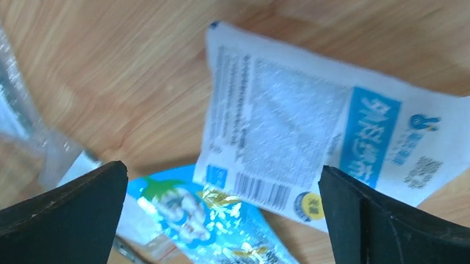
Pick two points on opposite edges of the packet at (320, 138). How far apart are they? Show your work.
True size ~ 10.2 cm
Edges: (208, 108), (455, 176)
Size in pixels = sqrt((455 - 208)**2 + (176 - 108)**2) = 256 px
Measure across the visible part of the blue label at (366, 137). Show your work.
True size ~ 1.6 cm
Edges: (345, 131), (388, 143)
Size in pixels = sqrt((388 - 345)**2 + (143 - 131)**2) = 45 px
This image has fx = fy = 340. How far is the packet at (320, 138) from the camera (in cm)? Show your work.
Distance from the camera = focal length * true size / size in pixels = 340 * 10.2 / 256 = 13.5 cm
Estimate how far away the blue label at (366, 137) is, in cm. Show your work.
Distance from the camera = focal length * true size / size in pixels = 340 * 1.6 / 45 = 12.1 cm
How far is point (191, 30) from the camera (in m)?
0.15
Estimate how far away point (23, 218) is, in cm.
8.4
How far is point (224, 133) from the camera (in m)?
0.15
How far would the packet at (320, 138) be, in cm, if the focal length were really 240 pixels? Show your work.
Distance from the camera = focal length * true size / size in pixels = 240 * 10.2 / 256 = 9.6 cm
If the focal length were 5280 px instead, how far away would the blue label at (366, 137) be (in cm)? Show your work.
Distance from the camera = focal length * true size / size in pixels = 5280 * 1.6 / 45 = 187.7 cm
